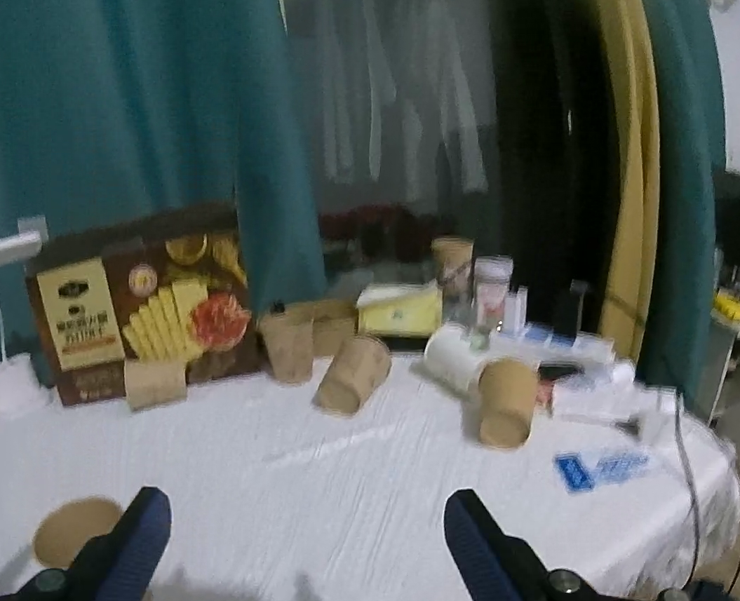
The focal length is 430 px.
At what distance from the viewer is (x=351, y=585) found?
0.258 meters

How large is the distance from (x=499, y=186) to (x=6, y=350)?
1362 millimetres

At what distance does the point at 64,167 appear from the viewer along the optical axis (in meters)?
0.540

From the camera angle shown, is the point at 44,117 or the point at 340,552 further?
the point at 44,117

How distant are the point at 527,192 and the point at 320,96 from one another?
0.636 metres

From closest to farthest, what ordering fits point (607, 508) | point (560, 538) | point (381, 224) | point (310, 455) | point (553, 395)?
1. point (560, 538)
2. point (607, 508)
3. point (310, 455)
4. point (553, 395)
5. point (381, 224)

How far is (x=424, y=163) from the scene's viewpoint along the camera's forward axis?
4.473 feet

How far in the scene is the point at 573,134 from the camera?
0.990 m

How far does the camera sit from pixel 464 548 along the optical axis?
95mm

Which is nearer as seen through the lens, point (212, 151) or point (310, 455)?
point (310, 455)

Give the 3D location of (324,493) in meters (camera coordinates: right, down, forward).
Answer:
(-0.039, 0.174, 0.360)

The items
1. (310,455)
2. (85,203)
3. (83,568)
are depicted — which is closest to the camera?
(83,568)

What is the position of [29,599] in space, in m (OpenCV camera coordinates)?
(-0.062, 0.053, 0.046)

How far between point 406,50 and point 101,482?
139.9cm

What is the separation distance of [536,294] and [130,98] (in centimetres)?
113.8

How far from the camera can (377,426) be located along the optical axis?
465 millimetres

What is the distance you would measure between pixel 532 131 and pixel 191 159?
942 mm

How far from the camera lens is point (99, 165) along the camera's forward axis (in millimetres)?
563

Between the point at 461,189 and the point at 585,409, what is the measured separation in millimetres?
1131

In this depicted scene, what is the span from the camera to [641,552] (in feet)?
0.873

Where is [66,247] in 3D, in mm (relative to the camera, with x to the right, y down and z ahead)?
(-409, -92, 483)

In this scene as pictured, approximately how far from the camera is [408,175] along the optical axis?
132.8 cm
